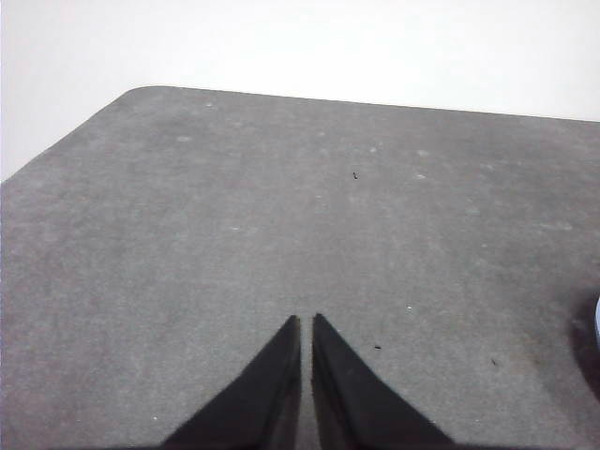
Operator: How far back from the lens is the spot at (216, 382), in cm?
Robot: 24.1 centimetres.
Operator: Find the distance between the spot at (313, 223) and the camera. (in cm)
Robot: 38.9 centimetres.
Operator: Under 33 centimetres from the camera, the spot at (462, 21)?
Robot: No.
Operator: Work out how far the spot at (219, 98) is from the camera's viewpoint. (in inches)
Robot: 26.6 inches.
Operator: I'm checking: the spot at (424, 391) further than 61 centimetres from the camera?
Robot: No.
